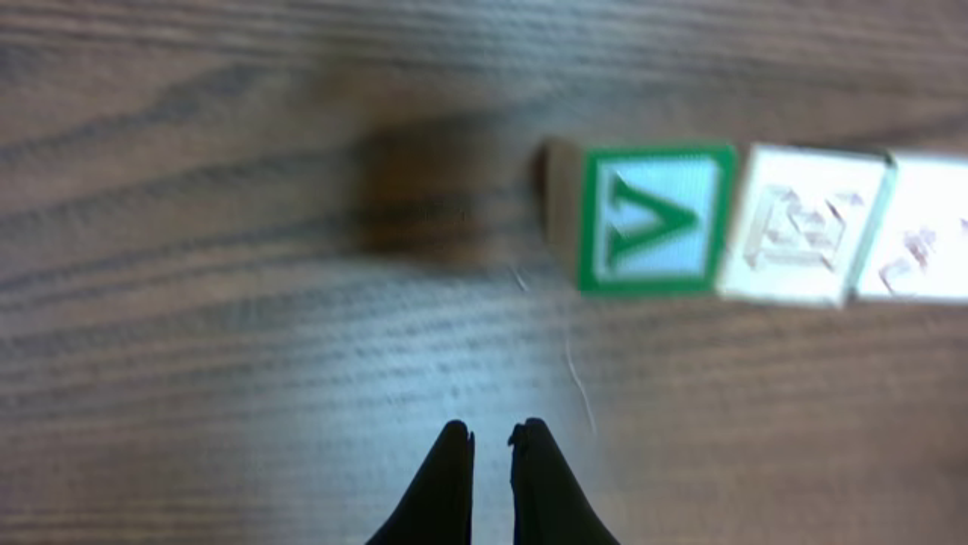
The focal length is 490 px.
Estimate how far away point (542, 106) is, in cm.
11.2
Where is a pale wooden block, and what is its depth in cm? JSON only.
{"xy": [808, 188], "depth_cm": 9.2}
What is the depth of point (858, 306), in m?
0.136
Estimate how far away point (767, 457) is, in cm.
15.1
